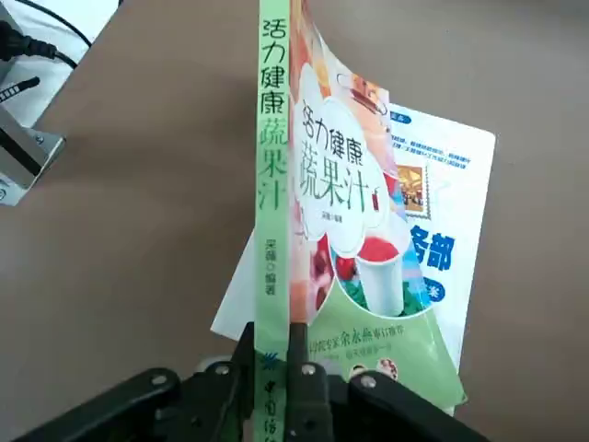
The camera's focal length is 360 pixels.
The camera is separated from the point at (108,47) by 392 mm.
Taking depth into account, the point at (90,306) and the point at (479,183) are 336 mm apart.
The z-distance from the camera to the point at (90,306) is 285 mm.
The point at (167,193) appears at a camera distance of 328 mm.
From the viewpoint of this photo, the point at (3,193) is 310 mm away.
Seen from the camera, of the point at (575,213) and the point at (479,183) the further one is the point at (575,213).
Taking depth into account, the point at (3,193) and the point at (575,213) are 540 mm apart.
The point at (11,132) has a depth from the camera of 288 mm.
